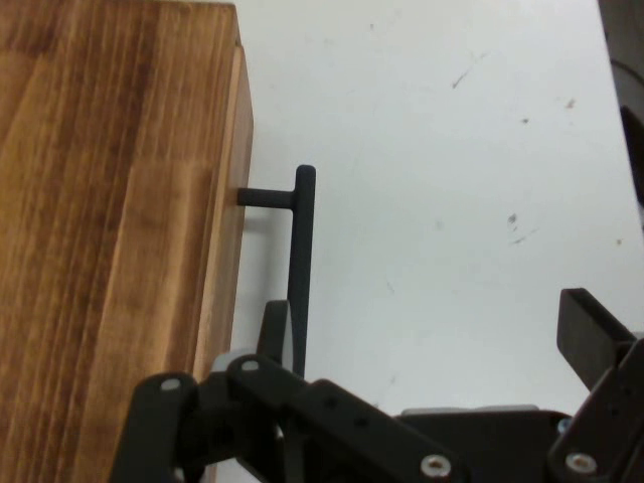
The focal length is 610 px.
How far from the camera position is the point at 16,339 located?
319 millimetres

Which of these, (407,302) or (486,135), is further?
(486,135)

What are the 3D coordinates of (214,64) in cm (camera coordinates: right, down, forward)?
(-7.0, -11.4, 39.7)

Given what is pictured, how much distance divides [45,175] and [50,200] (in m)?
0.017

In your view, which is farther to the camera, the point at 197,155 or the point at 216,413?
the point at 197,155

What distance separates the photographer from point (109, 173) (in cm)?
36.1

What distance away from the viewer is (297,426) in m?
0.115

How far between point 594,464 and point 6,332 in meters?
0.306

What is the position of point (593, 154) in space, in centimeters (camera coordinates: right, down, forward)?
(23.5, -7.5, 53.3)

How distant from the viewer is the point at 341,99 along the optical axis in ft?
1.808

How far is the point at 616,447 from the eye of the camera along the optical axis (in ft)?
0.320

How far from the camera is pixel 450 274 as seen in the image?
484mm

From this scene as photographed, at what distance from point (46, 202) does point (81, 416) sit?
0.125 meters

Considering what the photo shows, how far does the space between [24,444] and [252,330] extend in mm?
189

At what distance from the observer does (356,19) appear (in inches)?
23.20

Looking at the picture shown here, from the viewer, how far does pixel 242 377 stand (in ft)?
0.432

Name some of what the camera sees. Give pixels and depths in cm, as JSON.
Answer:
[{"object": "handle", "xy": [301, 272], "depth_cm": 41.5}]
